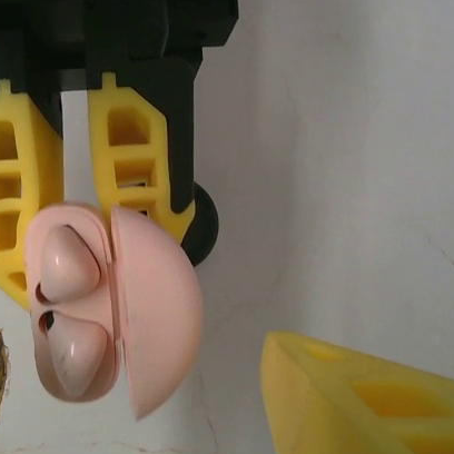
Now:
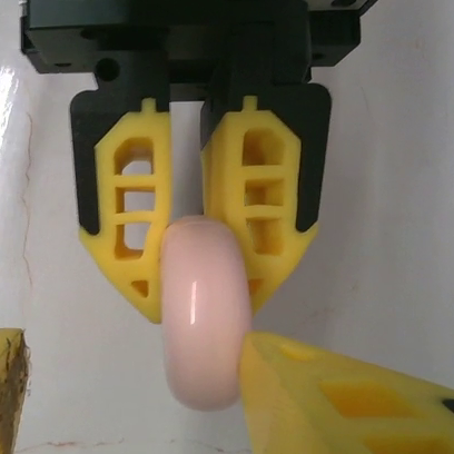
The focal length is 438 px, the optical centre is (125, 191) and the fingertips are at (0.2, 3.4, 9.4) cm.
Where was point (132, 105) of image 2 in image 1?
out of view
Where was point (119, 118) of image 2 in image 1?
out of view
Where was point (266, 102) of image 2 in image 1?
[125, 79]
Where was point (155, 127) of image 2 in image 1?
[13, 109]
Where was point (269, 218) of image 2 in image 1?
[146, 201]
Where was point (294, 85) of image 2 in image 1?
[152, 59]
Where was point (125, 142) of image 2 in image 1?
out of view
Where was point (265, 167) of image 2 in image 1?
[133, 147]
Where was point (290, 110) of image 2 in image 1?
[151, 86]
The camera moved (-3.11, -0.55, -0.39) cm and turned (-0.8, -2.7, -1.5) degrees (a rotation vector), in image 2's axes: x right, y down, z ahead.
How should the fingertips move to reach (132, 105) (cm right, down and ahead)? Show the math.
Match in image 1: out of view, so can't triangulate
Depth by eye ≈ 11.6 cm
Right of the camera = (x - centre x) * depth / focal length = (132 - 125) * 11.6 / 438 = 0.2 cm
Down from the camera = (y - centre y) * depth / focal length = (105 - 191) * 11.6 / 438 = -2.3 cm
Offset = (right, down, depth) - fingertips = (0.2, -2.3, 11.6) - (0.2, 3.4, 9.4) = (0.0, -5.7, 2.2) cm
Between the fingers? no
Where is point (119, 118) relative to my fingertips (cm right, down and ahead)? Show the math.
Match in image 1: out of view, so can't triangulate
Depth by eye ≈ 11.5 cm
Right of the camera = (x - centre x) * depth / focal length = (119 - 125) * 11.5 / 438 = -0.2 cm
Down from the camera = (y - centre y) * depth / focal length = (118 - 191) * 11.5 / 438 = -1.9 cm
Offset = (right, down, depth) - fingertips = (-0.2, -1.9, 11.5) - (0.2, 3.4, 9.4) = (-0.4, -5.3, 2.1) cm
Between the fingers? no
